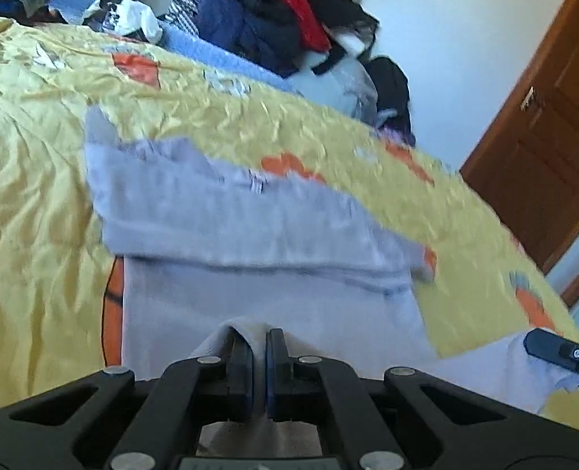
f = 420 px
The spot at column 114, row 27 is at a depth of 0.765 m.
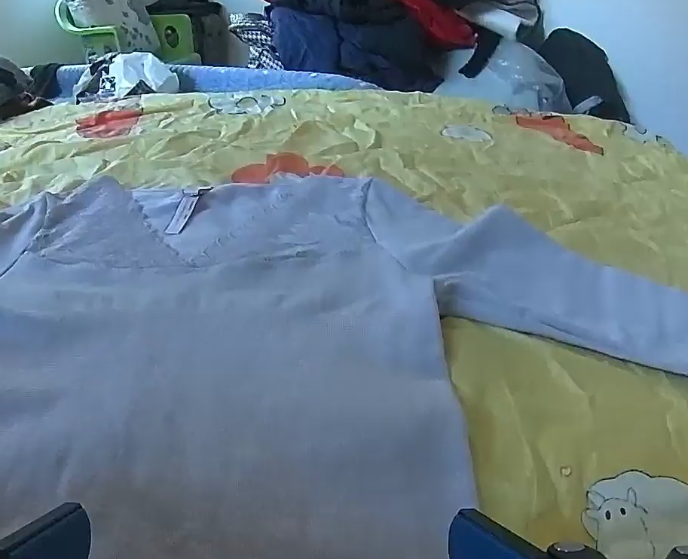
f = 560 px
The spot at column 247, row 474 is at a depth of 0.204 m.
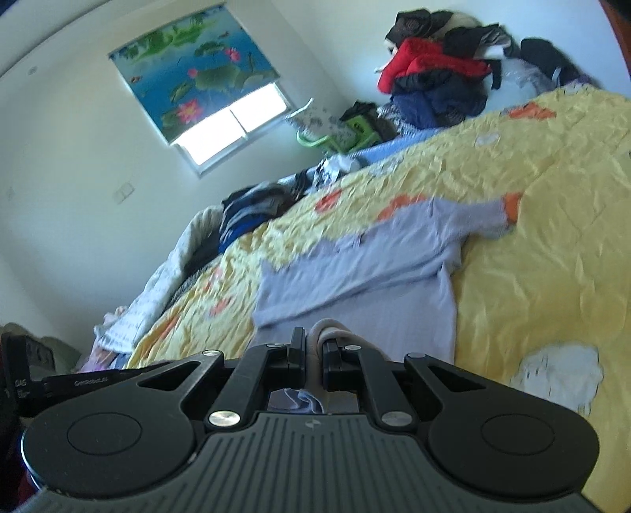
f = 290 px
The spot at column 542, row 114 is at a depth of 0.424 m.
